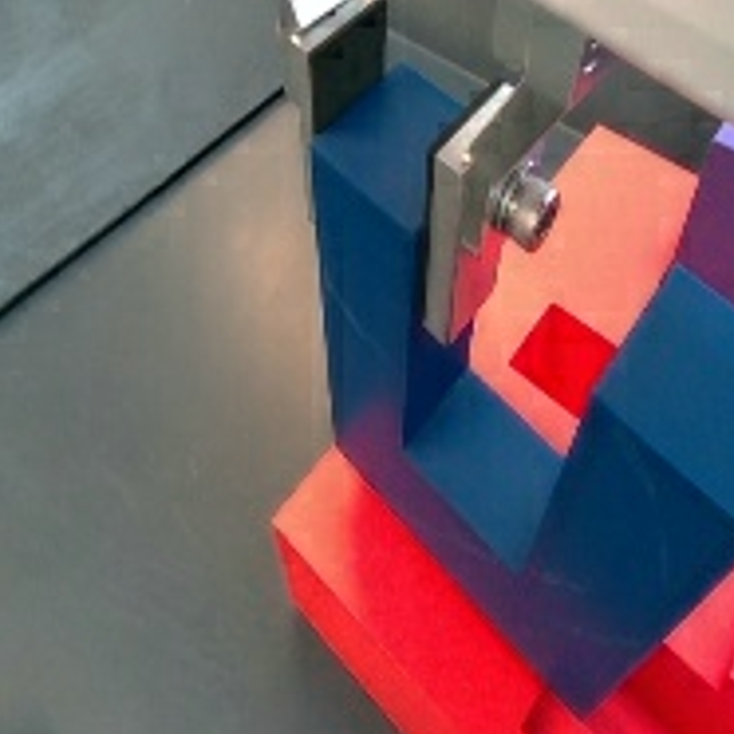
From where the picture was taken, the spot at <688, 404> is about 4.2 inches away.
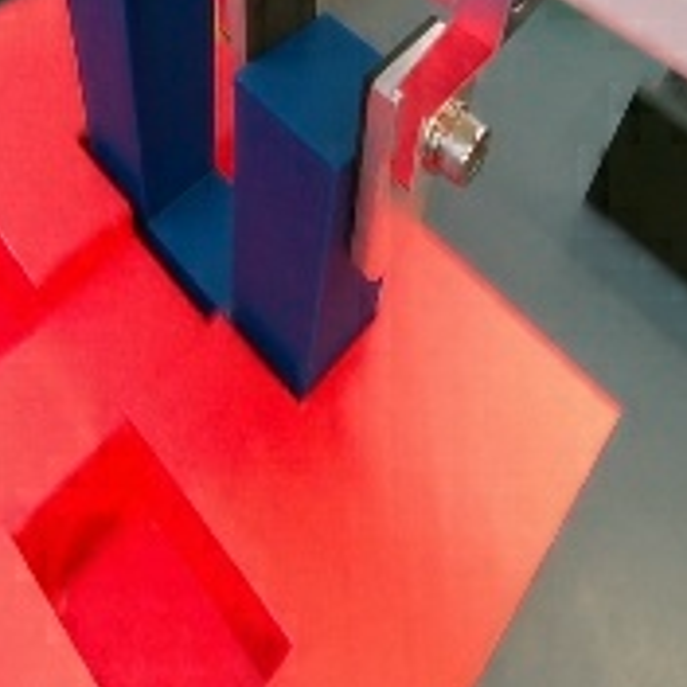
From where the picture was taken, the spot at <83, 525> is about 6.7 inches away.
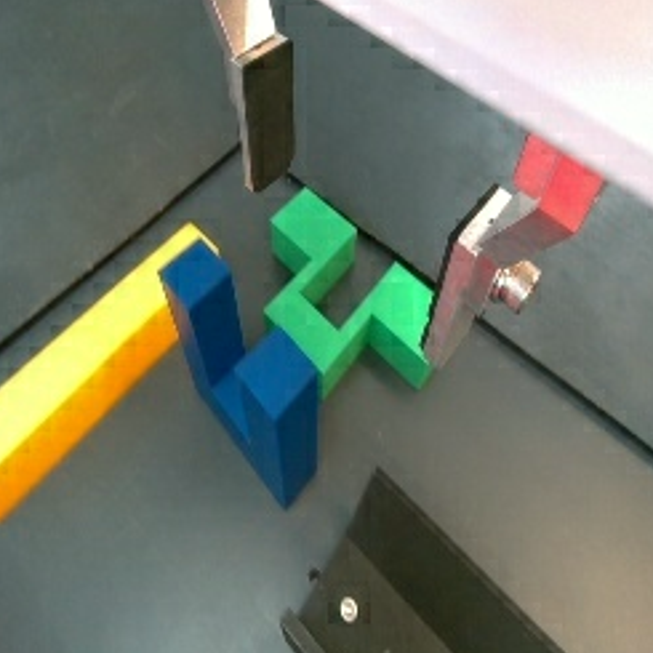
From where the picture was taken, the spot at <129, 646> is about 9.3 inches away.
